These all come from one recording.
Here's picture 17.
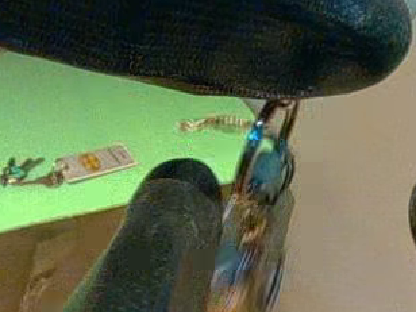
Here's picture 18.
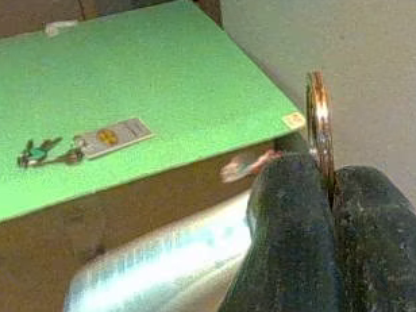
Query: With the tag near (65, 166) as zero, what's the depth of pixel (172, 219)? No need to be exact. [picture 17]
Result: -0.59 meters.
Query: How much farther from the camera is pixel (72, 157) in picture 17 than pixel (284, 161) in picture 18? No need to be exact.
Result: 0.59 meters.
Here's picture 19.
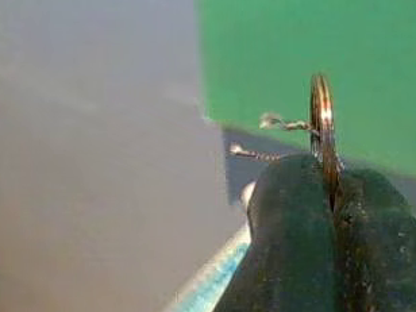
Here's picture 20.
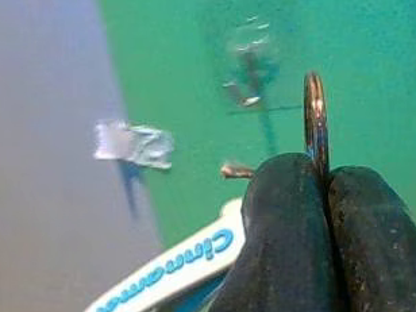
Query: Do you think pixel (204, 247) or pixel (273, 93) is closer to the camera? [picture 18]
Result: Pixel (204, 247).
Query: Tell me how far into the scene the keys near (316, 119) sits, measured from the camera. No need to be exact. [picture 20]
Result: 0.11 meters.
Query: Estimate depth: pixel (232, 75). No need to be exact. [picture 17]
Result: 0.09 meters.
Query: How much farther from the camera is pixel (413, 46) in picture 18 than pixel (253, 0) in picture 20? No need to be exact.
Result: 0.19 meters.
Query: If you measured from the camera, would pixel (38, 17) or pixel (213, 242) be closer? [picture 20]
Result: Pixel (213, 242).
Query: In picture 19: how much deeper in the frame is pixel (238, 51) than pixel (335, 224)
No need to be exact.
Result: 0.25 meters.
